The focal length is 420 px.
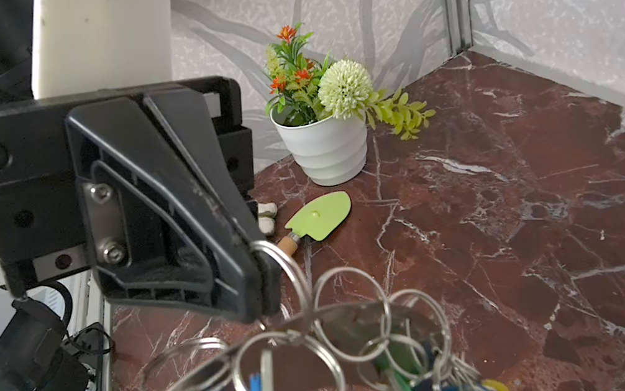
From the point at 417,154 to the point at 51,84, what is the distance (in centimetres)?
54.4

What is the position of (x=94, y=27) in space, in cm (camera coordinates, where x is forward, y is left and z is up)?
(13.1, 7.2, 5.1)

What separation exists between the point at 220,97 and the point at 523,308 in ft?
1.194

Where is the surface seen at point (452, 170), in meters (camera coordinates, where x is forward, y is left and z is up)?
(0.579, -0.177, 0.029)

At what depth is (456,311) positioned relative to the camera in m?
0.436

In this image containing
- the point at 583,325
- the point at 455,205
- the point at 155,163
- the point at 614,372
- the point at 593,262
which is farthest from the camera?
the point at 455,205

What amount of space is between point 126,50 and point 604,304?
1.417ft

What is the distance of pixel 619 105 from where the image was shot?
1.869 feet

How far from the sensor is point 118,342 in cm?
54.4

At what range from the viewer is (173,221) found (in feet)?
0.352

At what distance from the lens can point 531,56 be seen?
2.350 ft

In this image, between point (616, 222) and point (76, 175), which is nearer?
point (76, 175)

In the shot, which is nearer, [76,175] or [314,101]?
[76,175]

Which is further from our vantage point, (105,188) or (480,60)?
(480,60)

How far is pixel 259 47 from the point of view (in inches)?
27.85

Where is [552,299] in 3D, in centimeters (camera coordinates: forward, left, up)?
(41.8, -21.6, -9.0)

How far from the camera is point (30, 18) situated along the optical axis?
0.562 ft

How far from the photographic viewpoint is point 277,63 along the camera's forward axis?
57.1 centimetres

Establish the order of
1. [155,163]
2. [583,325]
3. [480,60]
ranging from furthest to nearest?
[480,60]
[583,325]
[155,163]

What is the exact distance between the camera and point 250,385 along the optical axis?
0.088 metres

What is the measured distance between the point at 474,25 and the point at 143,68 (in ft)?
2.535

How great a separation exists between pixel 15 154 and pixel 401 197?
1.635ft

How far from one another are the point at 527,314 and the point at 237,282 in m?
0.391
